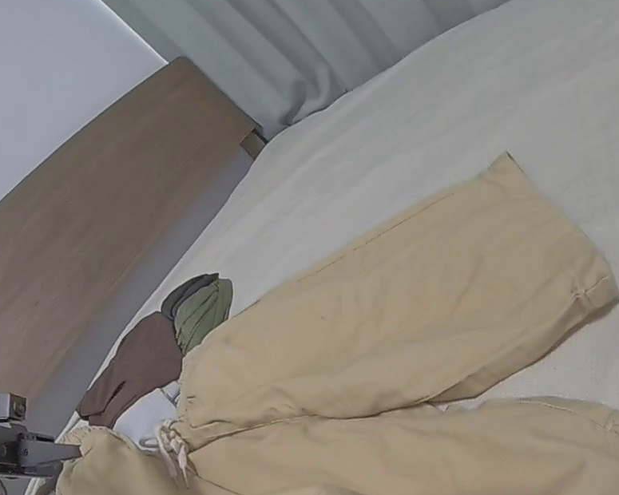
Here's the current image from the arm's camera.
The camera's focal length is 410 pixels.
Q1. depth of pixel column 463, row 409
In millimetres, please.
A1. Depth: 224 millimetres.

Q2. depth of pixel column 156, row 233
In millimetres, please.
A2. Depth: 1215 millimetres.

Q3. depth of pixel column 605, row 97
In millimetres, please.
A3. Depth: 355 millimetres.

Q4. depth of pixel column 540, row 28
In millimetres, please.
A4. Depth: 622 millimetres.

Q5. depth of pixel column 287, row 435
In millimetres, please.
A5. Depth: 297 millimetres.

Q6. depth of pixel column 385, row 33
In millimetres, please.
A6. Depth: 1148 millimetres.

